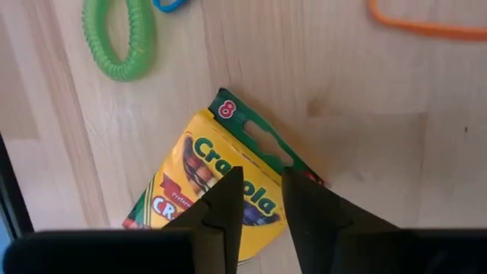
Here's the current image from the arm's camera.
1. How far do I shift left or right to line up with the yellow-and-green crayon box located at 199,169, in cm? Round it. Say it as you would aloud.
left by three centimetres
